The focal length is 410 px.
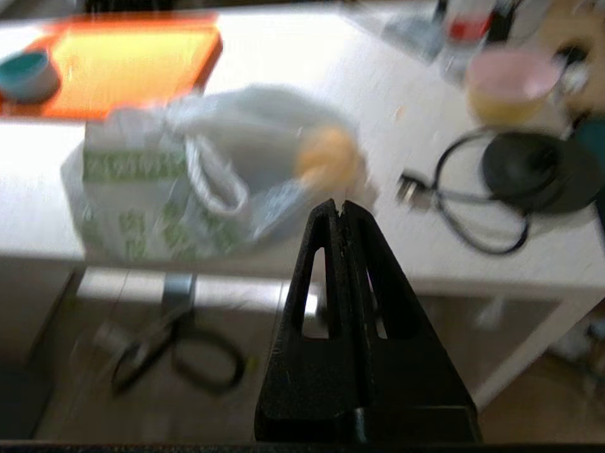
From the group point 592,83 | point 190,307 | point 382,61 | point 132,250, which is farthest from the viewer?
point 190,307

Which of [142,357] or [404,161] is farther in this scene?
[142,357]

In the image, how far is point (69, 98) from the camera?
75.0 centimetres

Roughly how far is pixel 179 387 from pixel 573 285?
1.108 m

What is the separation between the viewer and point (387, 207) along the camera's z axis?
1.733ft

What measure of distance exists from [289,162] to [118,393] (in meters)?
1.125

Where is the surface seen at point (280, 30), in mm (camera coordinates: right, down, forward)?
(-43, -393, 815)

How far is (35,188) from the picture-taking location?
1.940ft

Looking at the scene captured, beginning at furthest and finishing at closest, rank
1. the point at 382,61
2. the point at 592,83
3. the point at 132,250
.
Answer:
the point at 592,83 > the point at 382,61 > the point at 132,250

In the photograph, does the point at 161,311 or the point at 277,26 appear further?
the point at 161,311

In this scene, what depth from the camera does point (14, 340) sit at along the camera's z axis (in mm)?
1266

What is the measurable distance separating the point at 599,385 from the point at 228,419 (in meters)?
1.017

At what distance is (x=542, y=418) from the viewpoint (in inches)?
41.97

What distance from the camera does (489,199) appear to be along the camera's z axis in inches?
19.95

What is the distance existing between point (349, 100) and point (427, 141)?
0.501ft

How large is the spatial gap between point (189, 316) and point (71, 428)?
46.3 cm

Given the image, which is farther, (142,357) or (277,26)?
(142,357)

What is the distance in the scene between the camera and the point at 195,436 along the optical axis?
1145mm

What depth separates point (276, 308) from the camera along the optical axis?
1.306 metres

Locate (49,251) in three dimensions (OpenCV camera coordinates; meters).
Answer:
(-0.325, 0.032, 0.531)

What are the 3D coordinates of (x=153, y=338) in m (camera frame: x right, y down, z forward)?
(-0.480, 0.360, 1.332)

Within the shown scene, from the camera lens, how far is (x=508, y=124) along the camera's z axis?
58.2cm

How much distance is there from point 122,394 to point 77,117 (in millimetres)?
904
